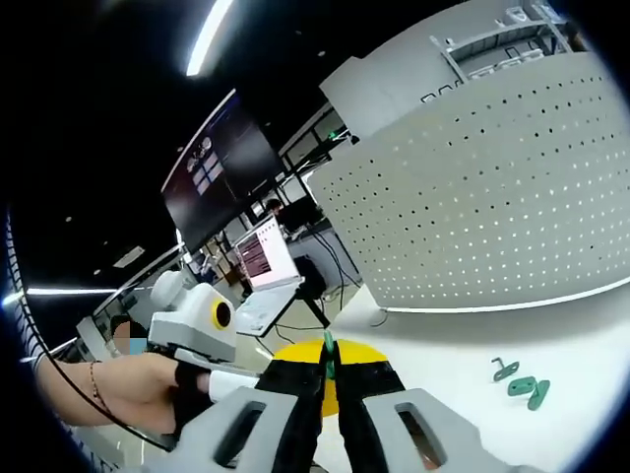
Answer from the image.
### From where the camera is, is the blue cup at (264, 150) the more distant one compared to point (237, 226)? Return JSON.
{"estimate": null}

